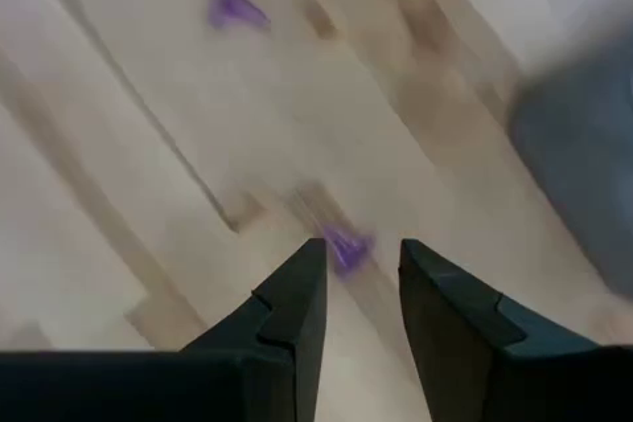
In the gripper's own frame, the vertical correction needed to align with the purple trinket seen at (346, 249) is 3cm down.
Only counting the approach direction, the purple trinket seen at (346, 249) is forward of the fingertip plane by 7cm.
